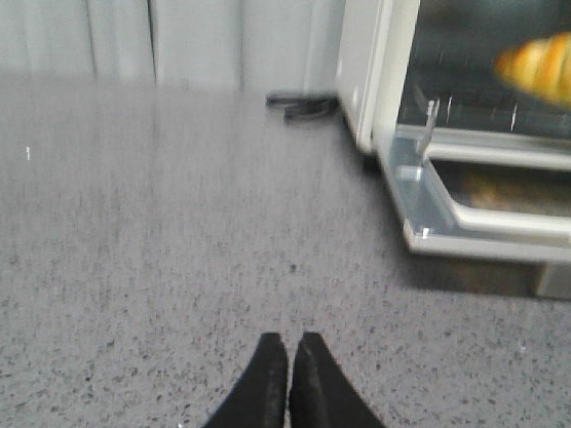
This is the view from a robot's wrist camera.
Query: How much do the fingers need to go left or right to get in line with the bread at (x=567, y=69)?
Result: right: 0.192 m
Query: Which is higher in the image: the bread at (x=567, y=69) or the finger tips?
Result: the bread at (x=567, y=69)
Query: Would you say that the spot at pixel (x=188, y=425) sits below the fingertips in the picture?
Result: yes
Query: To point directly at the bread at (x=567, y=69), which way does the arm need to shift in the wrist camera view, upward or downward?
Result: up
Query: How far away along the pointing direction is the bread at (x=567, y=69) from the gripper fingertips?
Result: 0.266 m
